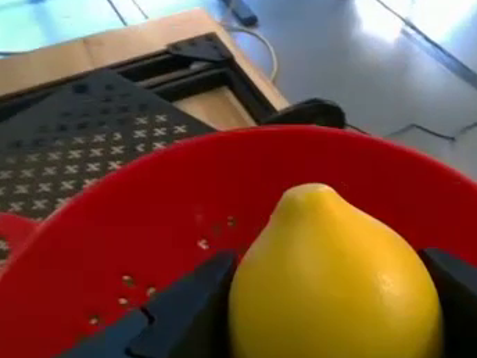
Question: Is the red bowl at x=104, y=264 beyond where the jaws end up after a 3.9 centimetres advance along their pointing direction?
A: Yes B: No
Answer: B: No

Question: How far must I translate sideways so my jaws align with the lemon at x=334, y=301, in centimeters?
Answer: 0.3 centimetres to the left.

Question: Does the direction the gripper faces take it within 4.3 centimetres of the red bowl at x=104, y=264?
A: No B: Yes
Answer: A: No

